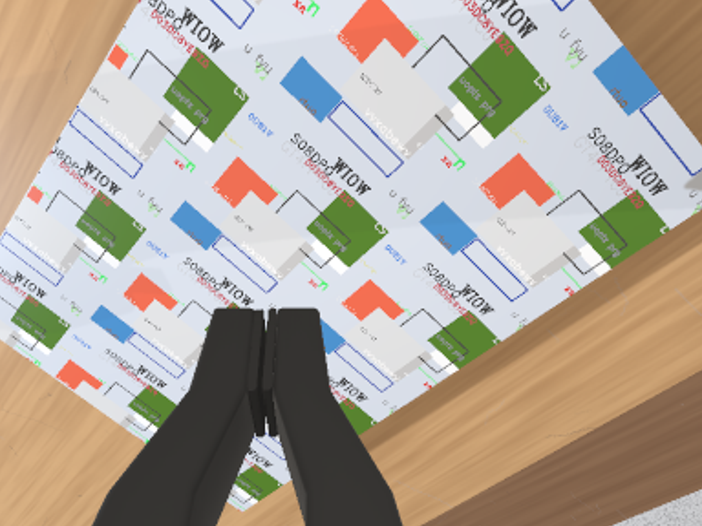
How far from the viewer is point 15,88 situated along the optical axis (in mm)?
173

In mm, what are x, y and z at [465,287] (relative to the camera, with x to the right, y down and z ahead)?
(39, 9, 168)

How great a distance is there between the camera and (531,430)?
22.2 centimetres

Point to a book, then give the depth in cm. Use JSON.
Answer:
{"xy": [339, 145], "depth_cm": 15.1}

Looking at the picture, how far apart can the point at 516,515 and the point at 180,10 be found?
0.884ft

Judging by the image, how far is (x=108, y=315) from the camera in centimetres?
18.5

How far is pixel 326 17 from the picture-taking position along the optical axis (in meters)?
0.136

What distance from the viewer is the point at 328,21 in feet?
0.448

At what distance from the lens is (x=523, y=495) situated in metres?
0.240

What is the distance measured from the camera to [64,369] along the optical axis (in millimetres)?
200

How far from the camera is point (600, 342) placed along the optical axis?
0.656 feet

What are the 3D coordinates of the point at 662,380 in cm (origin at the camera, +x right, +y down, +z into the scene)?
(12.8, 5.0, 20.5)
